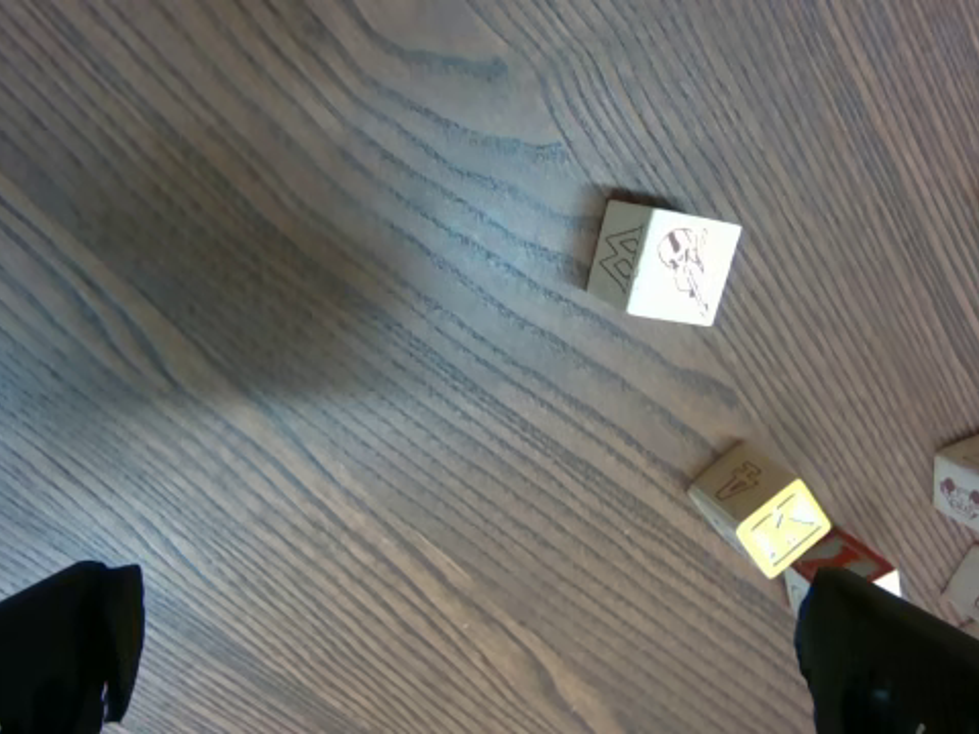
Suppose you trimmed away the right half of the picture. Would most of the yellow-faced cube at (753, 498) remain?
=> No
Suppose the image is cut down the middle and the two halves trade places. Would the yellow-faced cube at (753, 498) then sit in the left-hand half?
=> Yes
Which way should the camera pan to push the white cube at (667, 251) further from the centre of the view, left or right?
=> Left
